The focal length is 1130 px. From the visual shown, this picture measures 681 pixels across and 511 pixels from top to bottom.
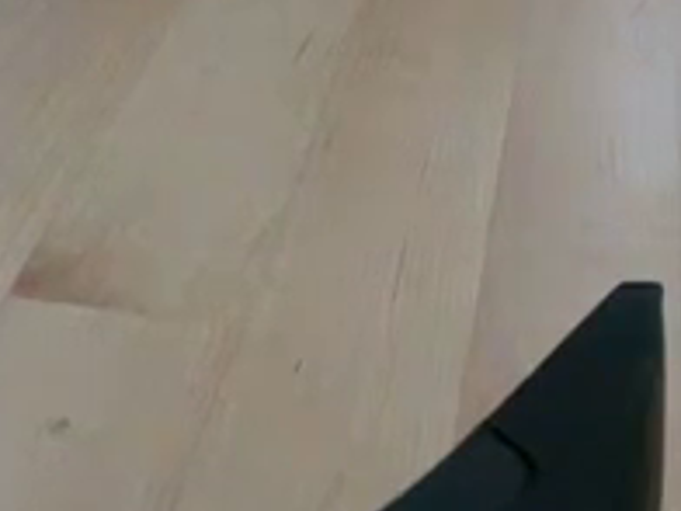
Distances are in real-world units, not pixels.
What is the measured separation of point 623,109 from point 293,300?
0.110 metres

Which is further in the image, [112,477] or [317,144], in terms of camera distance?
[317,144]

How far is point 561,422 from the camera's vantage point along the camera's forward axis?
7.6cm

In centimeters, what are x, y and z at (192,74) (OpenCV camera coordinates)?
(-3.7, -4.7, 30.8)

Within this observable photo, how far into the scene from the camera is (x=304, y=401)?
0.236 meters

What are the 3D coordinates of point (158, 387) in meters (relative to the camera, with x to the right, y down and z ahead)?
(-0.034, 0.025, 0.238)

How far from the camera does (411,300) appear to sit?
254 mm

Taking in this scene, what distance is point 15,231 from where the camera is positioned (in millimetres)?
268

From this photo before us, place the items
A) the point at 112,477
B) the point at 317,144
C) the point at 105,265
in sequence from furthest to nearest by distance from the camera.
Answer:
the point at 317,144, the point at 105,265, the point at 112,477

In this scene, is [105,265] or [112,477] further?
[105,265]

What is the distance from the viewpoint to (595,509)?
0.064m

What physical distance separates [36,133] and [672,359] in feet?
0.521

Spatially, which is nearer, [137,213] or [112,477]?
[112,477]

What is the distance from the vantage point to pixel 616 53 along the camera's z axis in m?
0.321

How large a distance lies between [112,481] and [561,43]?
0.175 metres

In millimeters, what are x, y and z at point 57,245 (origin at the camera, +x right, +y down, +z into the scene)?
(-58, -3, 265)

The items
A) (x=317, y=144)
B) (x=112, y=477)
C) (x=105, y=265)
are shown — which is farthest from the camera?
(x=317, y=144)

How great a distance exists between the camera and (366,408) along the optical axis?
234 mm

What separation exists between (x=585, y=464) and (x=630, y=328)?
0.024 metres

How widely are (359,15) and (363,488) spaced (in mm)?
155

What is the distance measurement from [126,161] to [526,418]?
219 mm

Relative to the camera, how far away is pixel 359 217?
272 mm

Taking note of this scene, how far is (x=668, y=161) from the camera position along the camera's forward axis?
28.8 centimetres
